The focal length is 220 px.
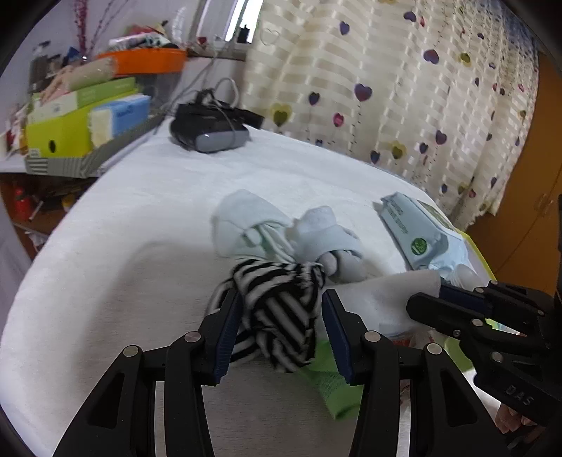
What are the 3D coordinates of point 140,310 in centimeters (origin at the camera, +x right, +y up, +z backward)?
(-10.1, -5.2, -12.7)

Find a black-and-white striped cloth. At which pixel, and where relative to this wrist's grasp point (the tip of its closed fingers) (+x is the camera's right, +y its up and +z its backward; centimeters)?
[281,309], offset (0.1, -0.3, 2.0)

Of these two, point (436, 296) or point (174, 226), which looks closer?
point (436, 296)

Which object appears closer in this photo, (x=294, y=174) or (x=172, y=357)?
(x=172, y=357)

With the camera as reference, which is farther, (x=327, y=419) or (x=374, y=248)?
(x=374, y=248)

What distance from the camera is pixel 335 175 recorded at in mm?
402

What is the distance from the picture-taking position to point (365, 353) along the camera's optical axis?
0.229 ft

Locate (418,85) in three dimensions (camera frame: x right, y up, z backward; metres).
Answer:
(0.486, 0.539, -0.503)

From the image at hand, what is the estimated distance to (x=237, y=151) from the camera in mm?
364

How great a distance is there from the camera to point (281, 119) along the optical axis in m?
0.575

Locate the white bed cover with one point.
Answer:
[141,281]

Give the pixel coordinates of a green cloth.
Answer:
(334,383)

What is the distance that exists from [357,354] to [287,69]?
0.665 metres

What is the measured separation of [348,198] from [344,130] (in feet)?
1.475

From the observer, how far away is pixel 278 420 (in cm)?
10.1

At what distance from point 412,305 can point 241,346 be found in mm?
109

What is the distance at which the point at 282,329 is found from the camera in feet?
0.350

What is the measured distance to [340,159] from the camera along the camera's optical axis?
0.486 metres

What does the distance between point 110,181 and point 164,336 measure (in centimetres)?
22.5

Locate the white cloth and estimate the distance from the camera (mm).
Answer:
[379, 299], 128 mm

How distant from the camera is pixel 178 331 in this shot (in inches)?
5.02
